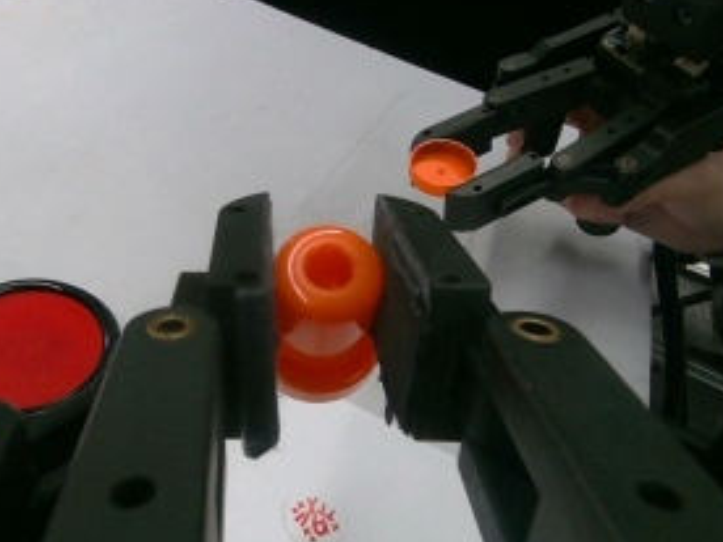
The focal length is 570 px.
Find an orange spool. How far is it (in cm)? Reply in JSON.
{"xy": [326, 260], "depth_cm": 10.0}
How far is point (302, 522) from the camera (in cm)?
20.1
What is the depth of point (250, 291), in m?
0.079
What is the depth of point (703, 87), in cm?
21.7
